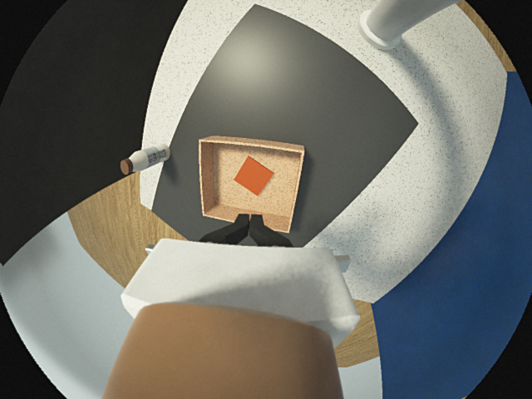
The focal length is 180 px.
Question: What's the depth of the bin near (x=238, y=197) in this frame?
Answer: 38.6 cm

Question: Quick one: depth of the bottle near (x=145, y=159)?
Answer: 29.7 cm

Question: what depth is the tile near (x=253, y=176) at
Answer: 35.1 cm

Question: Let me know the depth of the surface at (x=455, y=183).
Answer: 25.9 cm

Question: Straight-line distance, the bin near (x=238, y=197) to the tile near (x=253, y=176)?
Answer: 6.6 cm

